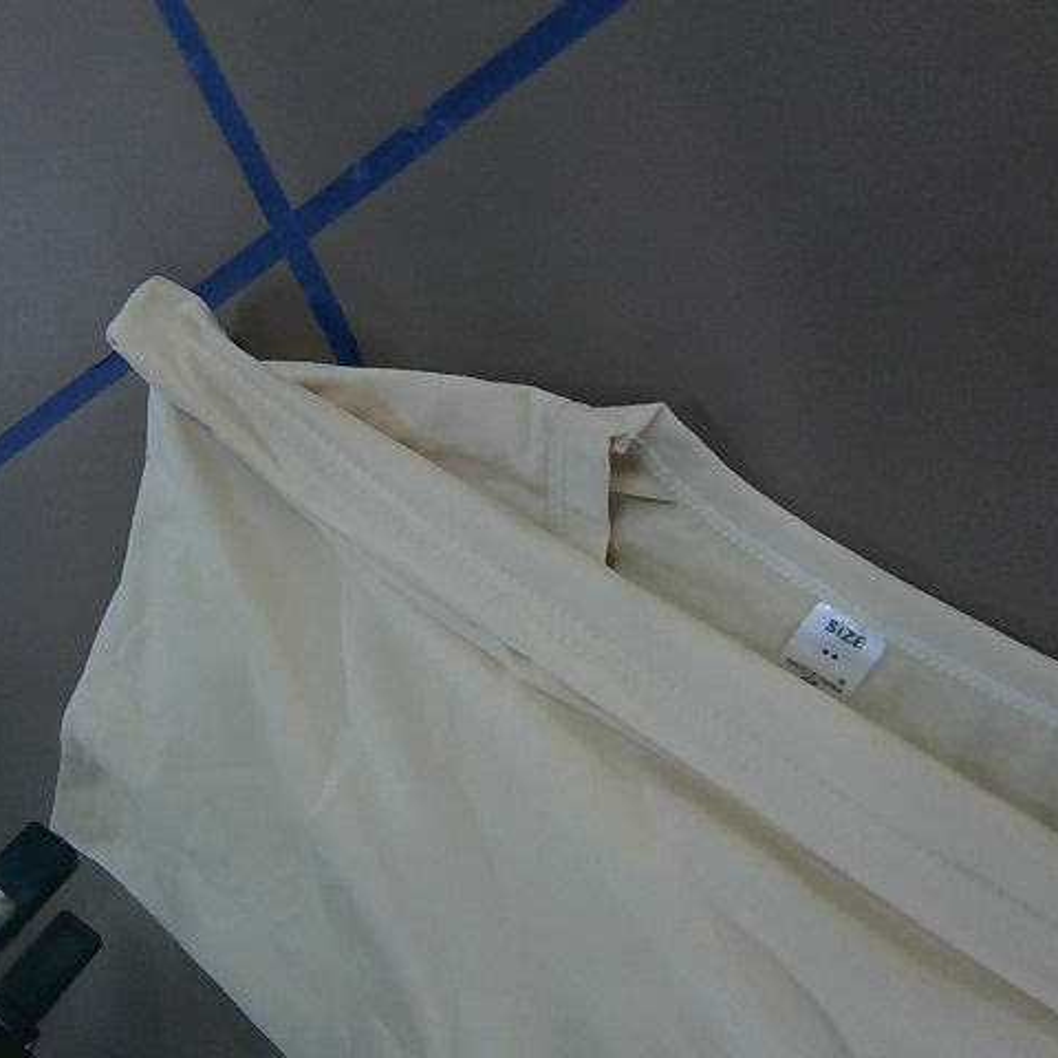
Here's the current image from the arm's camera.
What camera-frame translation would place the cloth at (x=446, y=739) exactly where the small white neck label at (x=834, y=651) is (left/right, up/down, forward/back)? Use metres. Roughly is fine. 0.10 m right / 0.04 m up / 0.06 m back
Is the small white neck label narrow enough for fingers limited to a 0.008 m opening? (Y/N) N
